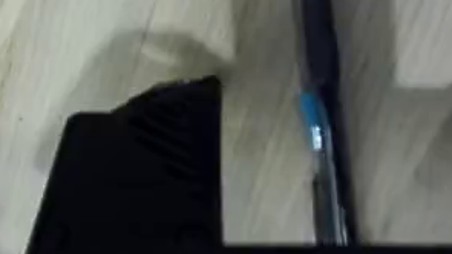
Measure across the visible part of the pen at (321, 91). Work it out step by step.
True size ≈ 1.4 cm
Edges: (301, 93), (339, 90)
Size in pixels = sqrt((339 - 301)^2 + (93 - 90)^2) = 38 px
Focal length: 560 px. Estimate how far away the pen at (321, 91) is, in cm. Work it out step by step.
Depth = focal length * true size / size in pixels = 560 * 1.4 / 38 = 20.6 cm
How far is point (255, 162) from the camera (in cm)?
21.4
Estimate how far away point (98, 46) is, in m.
0.21
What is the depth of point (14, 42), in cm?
20.6
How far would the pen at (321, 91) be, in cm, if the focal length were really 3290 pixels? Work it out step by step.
Depth = focal length * true size / size in pixels = 3290 * 1.4 / 38 = 121.2 cm
